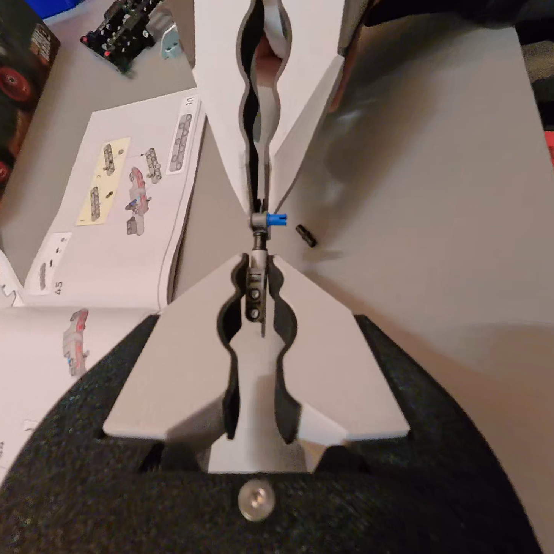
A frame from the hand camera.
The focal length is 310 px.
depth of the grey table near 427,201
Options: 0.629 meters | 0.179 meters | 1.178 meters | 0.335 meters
0.179 meters

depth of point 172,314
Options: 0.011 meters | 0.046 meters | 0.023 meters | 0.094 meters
0.094 meters

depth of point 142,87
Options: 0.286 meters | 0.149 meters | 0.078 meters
0.286 meters

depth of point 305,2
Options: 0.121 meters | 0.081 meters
0.121 meters

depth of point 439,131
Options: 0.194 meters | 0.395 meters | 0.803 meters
0.194 meters

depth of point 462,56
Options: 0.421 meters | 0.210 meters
0.210 meters

